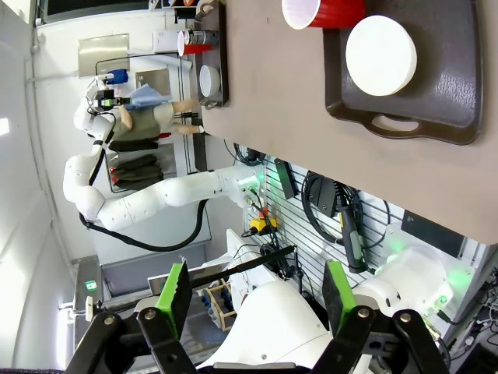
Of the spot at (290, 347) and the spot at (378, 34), the spot at (378, 34) is lower.
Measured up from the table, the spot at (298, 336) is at 20.7 cm.
